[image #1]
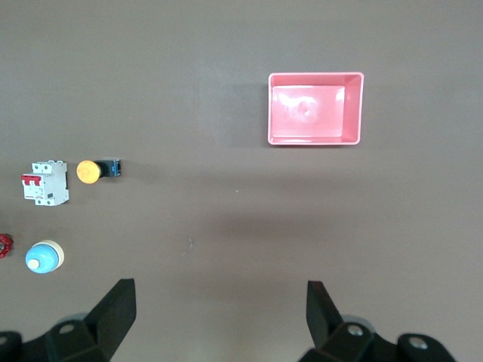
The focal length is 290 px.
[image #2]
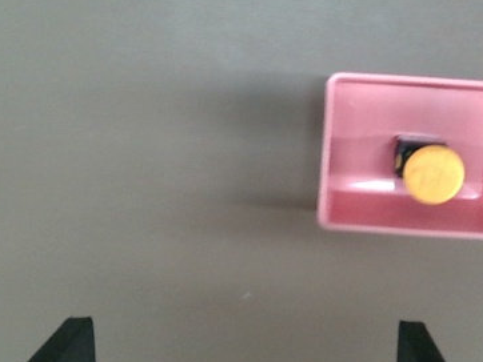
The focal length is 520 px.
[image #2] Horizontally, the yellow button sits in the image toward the right.
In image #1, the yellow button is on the left.
